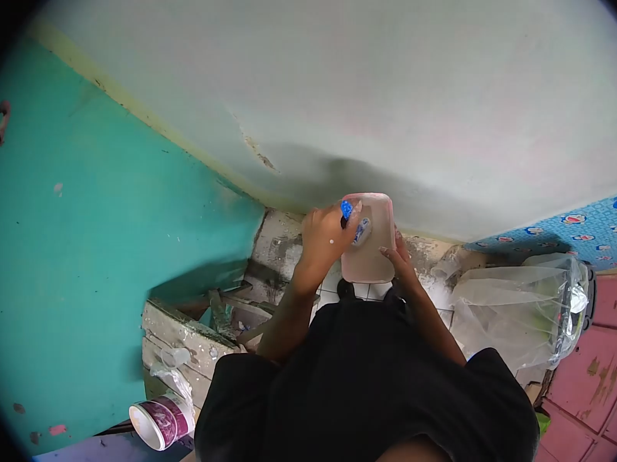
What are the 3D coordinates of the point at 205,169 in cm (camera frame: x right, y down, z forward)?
(-45.3, -27.2, 95.0)

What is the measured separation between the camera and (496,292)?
752 millimetres

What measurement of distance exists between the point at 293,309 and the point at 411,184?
54.8cm

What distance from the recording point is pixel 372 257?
1.635 feet

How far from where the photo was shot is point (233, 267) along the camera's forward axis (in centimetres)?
144.0

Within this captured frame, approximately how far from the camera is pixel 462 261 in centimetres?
130.5

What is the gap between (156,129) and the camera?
0.639 meters

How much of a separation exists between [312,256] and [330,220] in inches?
2.57

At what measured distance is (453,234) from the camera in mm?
1064

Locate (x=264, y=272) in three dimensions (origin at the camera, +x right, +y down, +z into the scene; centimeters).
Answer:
(-31.9, 29.3, 166.2)

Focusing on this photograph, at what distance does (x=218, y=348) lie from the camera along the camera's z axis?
61.6 centimetres

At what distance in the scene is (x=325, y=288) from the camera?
1508 millimetres

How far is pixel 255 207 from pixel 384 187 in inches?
37.03

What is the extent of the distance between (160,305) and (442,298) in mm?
1536

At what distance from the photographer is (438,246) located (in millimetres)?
1390

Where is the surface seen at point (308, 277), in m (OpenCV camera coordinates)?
(0.000, 0.076, 0.386)
